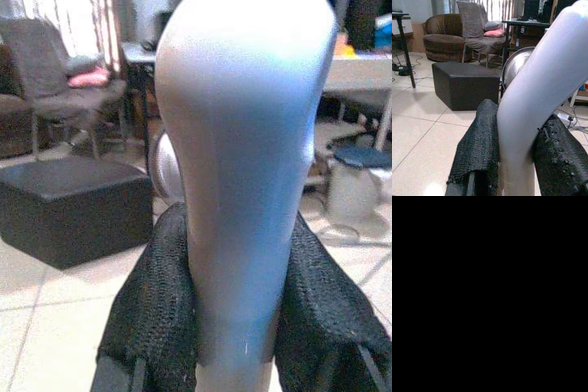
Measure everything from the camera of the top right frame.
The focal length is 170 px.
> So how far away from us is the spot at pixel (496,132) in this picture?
Approximately 7.0 centimeters
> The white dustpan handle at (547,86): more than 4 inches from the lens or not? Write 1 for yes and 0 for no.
0
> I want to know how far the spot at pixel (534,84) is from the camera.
Approximately 6.4 centimeters
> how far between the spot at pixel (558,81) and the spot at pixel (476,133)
Approximately 3.7 centimeters
